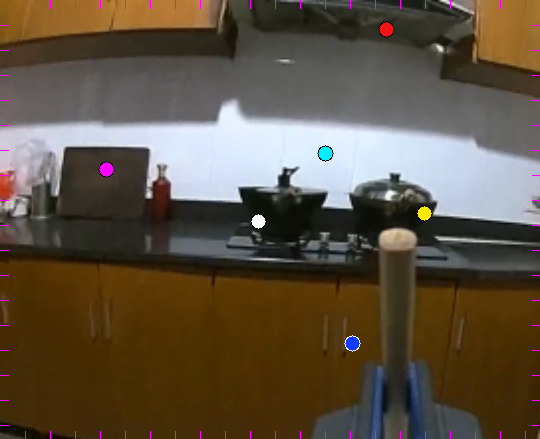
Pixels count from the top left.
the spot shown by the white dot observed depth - 5.3 feet
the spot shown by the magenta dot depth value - 6.3 feet
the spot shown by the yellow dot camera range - 5.1 feet
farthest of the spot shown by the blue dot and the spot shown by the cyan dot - the spot shown by the cyan dot
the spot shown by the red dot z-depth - 5.5 feet
